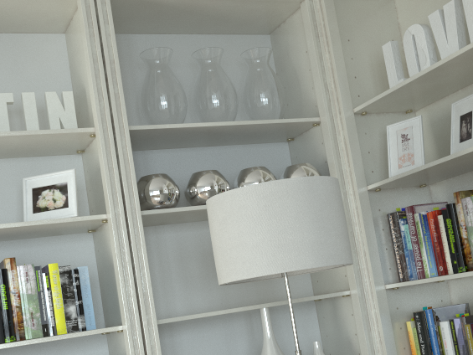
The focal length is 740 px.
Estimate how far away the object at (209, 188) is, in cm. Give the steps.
Edge pixels: (186, 199), (224, 176)
Physical span ≈ 17.4 cm
Apparent span = √((224 - 186)² + (199 - 176)²) = 44 px
Distance from the camera = focal length × physical span / apparent span = 740 × 17.4 / 44 = 292.6 cm
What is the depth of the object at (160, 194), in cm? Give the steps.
Edge pixels: (138, 191), (179, 191)
Physical span ≈ 16.0 cm
Apparent span = 179 - 138 = 41 px
Distance from the camera = focal length × physical span / apparent span = 740 × 16.0 / 41 = 288.8 cm
